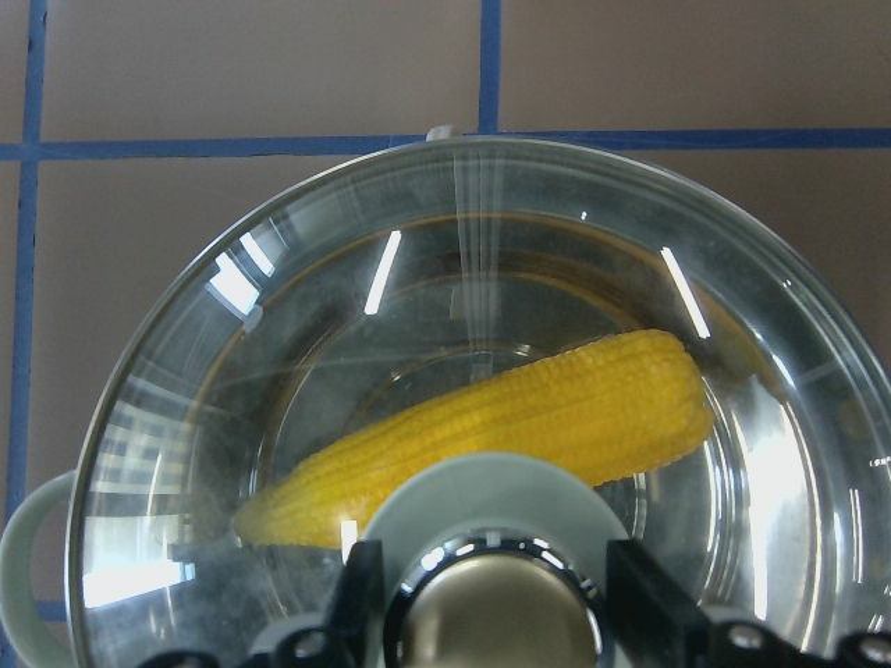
The lateral correction needed for the corn at column 610, row 409 is to the right.
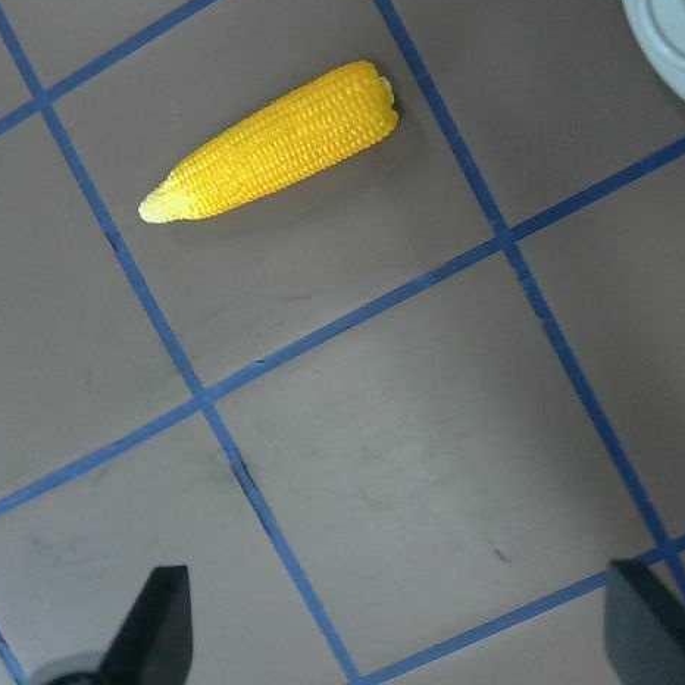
The lateral correction needed for the corn at column 337, row 115 is to the left.
